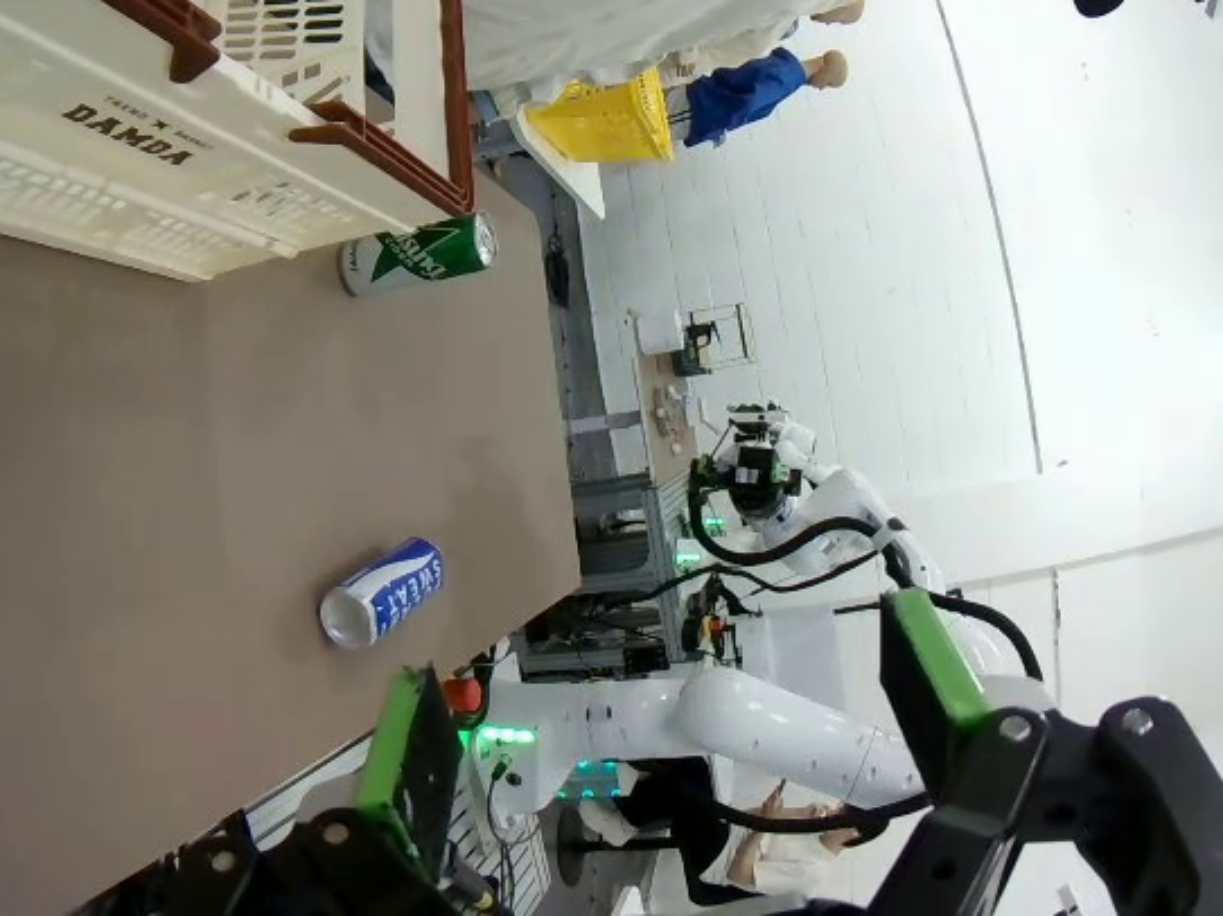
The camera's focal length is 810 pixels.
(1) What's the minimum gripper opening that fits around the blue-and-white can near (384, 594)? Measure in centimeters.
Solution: 5.3 centimetres
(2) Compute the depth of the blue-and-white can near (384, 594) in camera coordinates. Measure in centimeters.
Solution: 61.1 centimetres
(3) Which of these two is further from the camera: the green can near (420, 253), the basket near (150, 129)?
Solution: the green can
